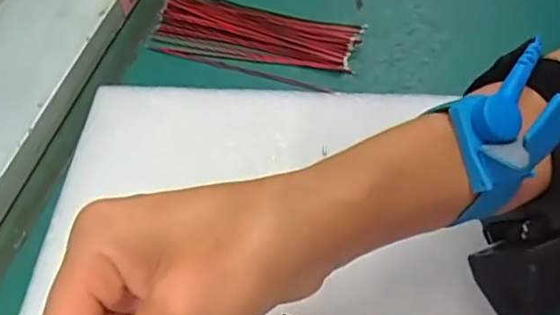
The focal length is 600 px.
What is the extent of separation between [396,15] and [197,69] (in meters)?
0.146

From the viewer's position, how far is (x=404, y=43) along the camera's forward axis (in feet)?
1.321

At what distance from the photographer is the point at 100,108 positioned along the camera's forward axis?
1.158ft

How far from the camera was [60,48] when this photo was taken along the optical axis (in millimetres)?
373

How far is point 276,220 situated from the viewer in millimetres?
176

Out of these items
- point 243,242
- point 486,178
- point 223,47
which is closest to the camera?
point 243,242

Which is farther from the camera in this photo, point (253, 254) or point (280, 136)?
point (280, 136)

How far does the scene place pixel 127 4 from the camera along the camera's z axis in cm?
41.7

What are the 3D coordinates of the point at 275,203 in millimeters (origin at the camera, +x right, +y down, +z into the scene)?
(-1, 13, 181)

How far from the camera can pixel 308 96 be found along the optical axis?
0.357 m

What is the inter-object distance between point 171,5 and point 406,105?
0.181 m

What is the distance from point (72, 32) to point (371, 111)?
0.646ft

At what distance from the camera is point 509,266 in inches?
9.50

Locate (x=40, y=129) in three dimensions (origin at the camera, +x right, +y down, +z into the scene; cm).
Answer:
(-13.6, -1.6, 34.0)

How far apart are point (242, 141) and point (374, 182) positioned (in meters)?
0.155

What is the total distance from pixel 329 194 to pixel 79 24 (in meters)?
0.267

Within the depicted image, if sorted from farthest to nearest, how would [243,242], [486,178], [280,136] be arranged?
[280,136]
[486,178]
[243,242]

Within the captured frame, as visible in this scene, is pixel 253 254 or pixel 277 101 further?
pixel 277 101

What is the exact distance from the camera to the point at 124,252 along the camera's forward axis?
174 millimetres

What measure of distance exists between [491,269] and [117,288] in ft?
0.498

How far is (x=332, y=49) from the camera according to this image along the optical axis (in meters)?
0.394

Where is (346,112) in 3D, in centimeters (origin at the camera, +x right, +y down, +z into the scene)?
(3.9, -2.6, 35.1)

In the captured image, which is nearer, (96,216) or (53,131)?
(96,216)
